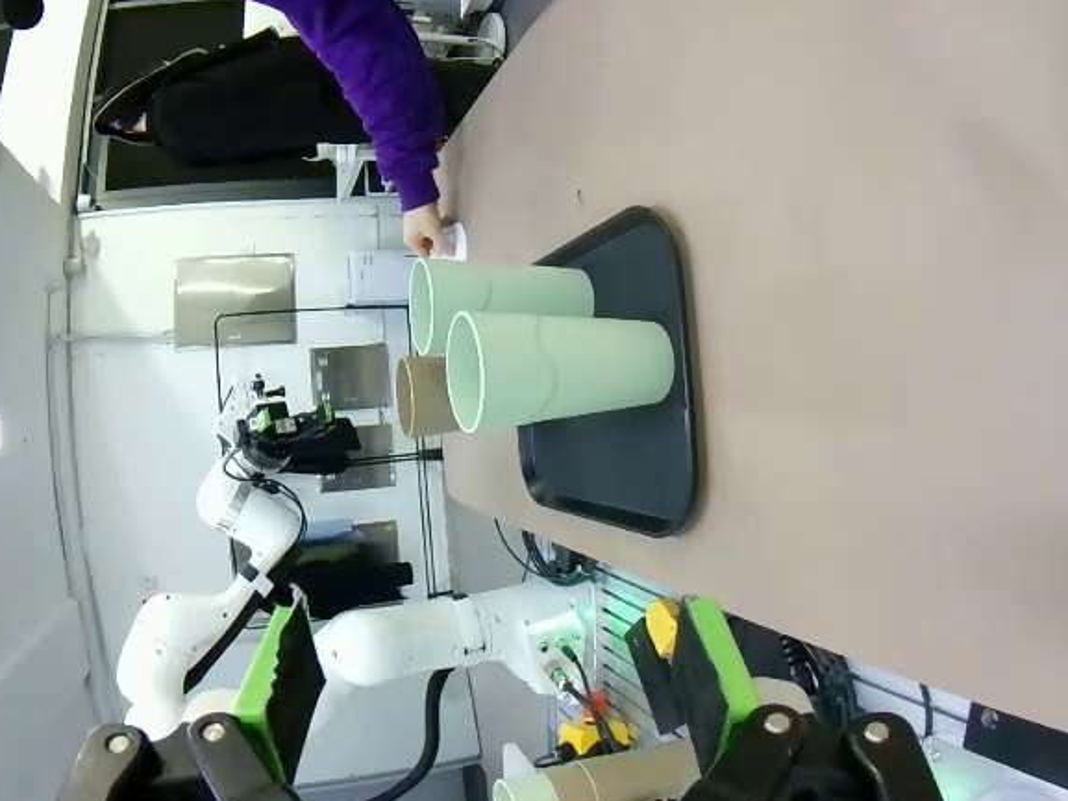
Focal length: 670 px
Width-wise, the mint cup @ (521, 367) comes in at 7.1 centimeters.
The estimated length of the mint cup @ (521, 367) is 17.3 centimeters.
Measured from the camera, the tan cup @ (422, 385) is 66.8 centimeters away.
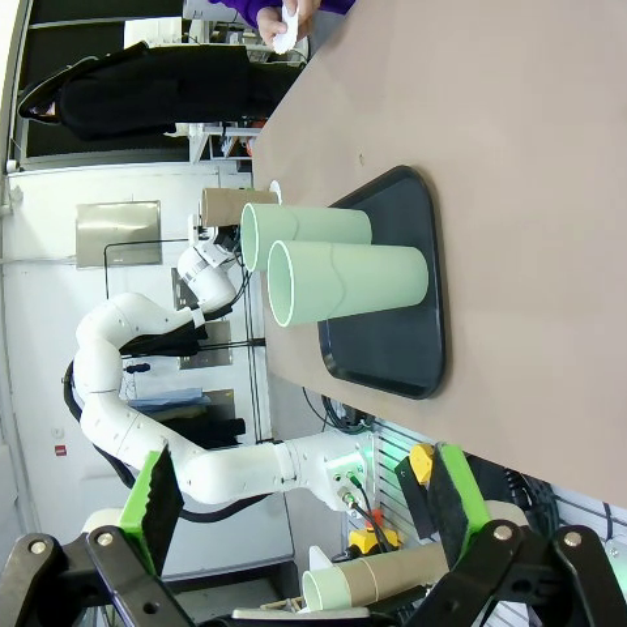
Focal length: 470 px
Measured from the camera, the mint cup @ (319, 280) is 44.5 centimeters away.
